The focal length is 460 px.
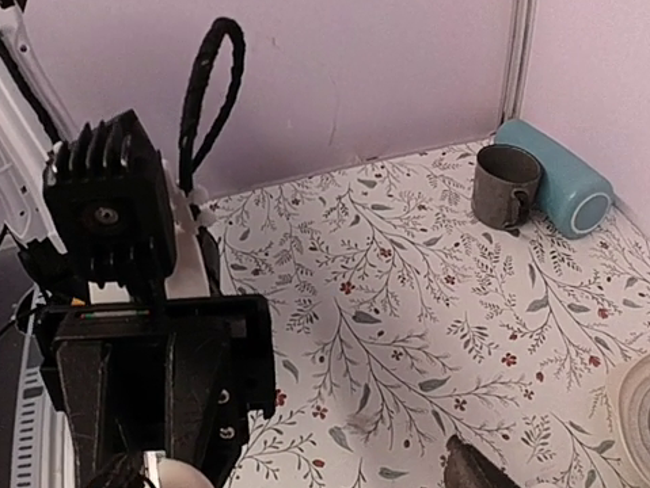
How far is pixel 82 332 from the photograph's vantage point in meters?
0.157

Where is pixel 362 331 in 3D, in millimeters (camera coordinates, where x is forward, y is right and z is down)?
(505, 42, 96)

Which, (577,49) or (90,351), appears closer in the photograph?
(90,351)

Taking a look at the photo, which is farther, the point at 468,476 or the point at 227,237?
the point at 227,237

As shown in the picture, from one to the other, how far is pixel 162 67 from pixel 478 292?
1.716 ft

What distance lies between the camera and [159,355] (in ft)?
0.527

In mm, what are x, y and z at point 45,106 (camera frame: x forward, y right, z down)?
(260, -185, -92)

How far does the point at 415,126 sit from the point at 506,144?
9.15 inches

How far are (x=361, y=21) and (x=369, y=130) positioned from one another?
19.9cm

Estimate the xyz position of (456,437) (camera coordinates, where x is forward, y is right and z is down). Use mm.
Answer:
(409, 129, 185)

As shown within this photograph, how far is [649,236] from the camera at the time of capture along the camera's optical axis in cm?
58.1

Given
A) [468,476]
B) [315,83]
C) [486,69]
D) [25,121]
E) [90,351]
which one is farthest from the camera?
[486,69]

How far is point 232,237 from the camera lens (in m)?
0.626

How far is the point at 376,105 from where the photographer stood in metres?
0.755

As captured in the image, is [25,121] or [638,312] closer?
[25,121]

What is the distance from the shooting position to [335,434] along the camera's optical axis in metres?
0.418

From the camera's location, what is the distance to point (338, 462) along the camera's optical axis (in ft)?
1.302

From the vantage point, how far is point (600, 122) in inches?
24.59

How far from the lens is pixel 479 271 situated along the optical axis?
1.838 ft

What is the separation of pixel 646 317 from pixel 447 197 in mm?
332

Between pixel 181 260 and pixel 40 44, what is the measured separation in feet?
1.800

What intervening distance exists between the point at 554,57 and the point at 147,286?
2.507 feet

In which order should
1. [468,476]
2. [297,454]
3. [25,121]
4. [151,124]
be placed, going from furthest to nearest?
[151,124] → [297,454] → [25,121] → [468,476]
